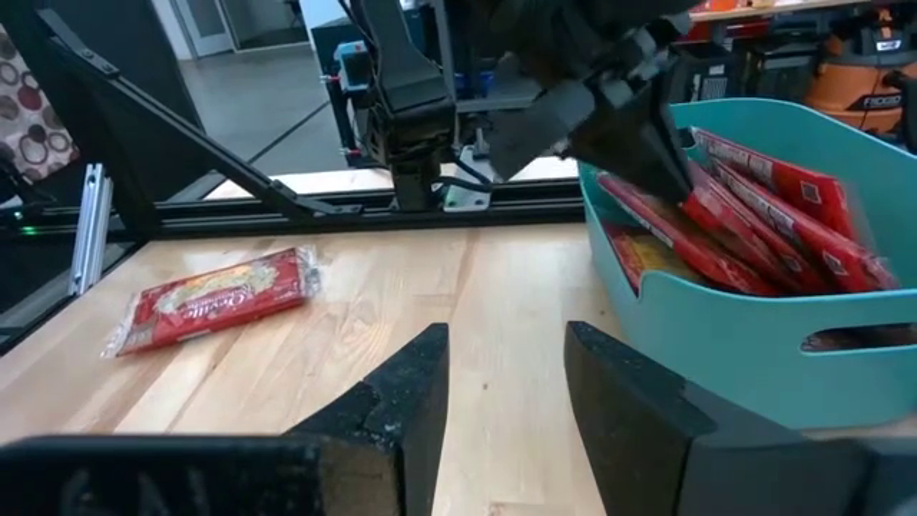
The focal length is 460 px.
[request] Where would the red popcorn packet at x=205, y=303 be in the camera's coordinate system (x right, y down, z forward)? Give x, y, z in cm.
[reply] [-23.9, 4.0, 42.9]
